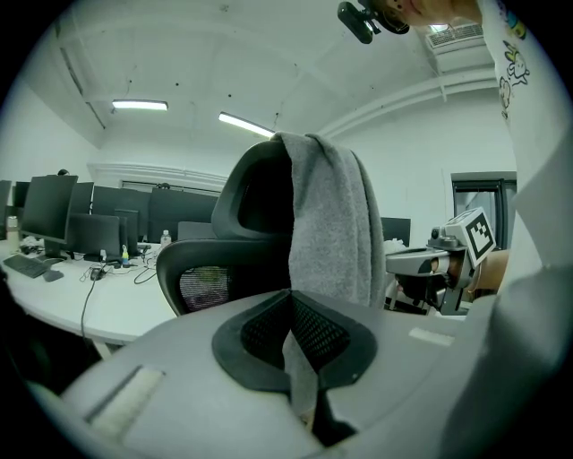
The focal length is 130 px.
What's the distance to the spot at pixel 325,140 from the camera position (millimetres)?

157 millimetres

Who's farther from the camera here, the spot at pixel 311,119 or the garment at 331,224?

the spot at pixel 311,119

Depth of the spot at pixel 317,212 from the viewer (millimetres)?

154 millimetres

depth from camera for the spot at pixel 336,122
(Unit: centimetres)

183.7 centimetres

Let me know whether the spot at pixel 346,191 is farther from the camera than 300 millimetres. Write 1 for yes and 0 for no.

0

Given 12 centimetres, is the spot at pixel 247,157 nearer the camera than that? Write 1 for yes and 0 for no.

0

